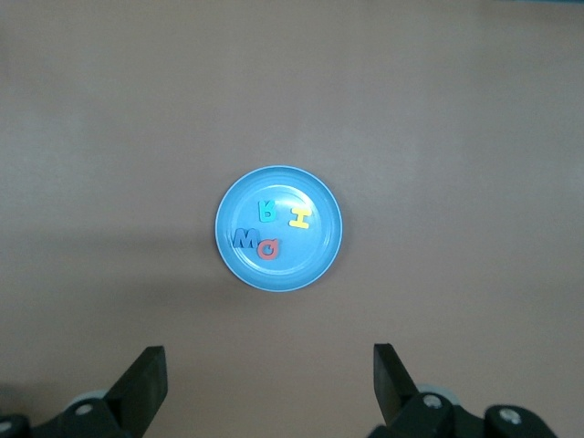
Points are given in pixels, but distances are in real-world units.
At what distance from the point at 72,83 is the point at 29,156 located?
0.134 metres

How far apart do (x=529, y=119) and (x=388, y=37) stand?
0.895ft

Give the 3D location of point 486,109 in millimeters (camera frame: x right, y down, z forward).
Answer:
(319, -184, 579)

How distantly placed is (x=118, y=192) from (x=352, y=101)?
1.323 ft

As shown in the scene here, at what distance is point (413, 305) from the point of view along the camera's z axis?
58.9 centimetres

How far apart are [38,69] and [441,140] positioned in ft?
2.133

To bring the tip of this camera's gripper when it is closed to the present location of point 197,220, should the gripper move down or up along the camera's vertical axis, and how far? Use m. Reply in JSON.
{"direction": "up", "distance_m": 0.060}

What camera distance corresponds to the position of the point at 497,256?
591 mm

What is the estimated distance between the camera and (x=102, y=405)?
10.6 centimetres

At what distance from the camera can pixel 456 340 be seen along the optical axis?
1.951ft

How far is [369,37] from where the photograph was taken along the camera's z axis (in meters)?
0.566

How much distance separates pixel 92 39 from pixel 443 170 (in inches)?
23.51

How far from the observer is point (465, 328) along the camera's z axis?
0.594 metres

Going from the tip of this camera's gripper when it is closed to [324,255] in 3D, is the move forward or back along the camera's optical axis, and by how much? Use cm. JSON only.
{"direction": "forward", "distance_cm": 40.0}

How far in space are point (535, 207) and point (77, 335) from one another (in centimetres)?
78.7

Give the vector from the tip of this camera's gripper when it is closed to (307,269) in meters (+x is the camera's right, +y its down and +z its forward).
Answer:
(0.032, 0.019, 0.404)

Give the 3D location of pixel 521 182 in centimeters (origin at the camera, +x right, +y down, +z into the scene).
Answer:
(38.2, -6.3, 58.7)

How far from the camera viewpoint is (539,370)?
604mm

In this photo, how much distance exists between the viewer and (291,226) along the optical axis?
569 millimetres

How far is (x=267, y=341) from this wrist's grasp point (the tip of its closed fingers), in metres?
0.441

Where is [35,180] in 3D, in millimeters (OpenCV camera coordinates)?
(-410, -64, 554)

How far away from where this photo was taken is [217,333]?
57.7 cm
